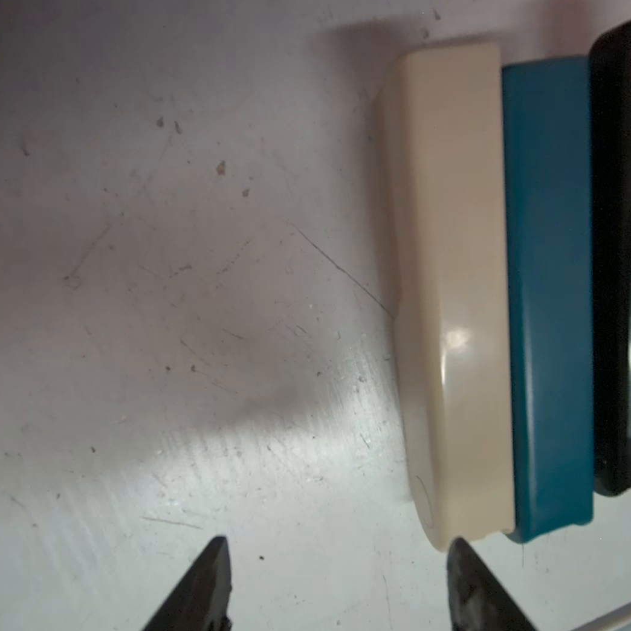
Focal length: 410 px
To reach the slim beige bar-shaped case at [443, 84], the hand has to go right.
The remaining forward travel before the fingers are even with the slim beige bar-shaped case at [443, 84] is 5 cm.
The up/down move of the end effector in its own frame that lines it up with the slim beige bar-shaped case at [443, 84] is 9 cm up.
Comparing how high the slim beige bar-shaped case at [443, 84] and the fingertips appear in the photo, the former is higher.
